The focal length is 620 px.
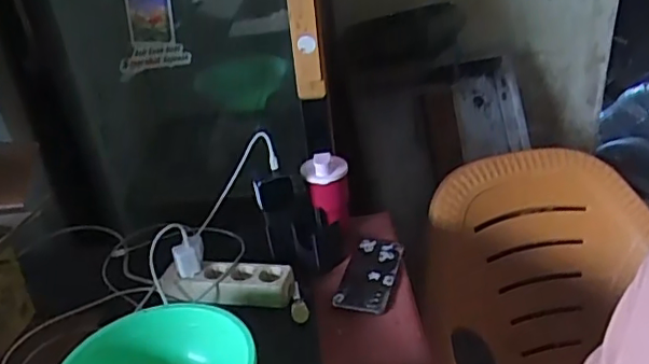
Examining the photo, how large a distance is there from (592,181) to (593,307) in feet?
0.83

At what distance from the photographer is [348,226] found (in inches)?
39.81

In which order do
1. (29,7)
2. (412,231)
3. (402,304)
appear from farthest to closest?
1. (412,231)
2. (29,7)
3. (402,304)

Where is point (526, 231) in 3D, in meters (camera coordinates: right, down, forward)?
(0.402, 0.098, 1.229)

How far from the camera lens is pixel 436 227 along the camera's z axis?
1.17 metres

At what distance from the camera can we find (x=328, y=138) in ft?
3.88

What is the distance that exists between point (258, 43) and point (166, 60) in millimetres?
713

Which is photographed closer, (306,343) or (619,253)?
(306,343)

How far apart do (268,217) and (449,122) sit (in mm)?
854

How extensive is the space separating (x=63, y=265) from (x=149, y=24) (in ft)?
1.35

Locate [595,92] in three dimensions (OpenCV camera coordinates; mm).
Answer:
(895, -297, 2039)

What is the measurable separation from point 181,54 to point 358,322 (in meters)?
0.53

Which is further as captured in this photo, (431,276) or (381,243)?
(431,276)

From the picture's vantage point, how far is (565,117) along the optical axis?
2.05m

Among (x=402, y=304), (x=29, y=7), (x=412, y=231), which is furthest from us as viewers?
(x=412, y=231)

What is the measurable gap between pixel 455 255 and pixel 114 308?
0.62 meters

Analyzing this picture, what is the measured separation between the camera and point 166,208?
1.28m

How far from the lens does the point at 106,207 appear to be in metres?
1.21

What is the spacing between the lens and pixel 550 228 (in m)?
1.24

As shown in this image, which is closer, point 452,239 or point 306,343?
point 306,343

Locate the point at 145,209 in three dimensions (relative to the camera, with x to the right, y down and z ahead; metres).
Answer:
(-0.370, 0.057, 1.275)

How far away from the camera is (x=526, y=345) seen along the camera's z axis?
3.994 feet

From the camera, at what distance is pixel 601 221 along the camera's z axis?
4.097ft
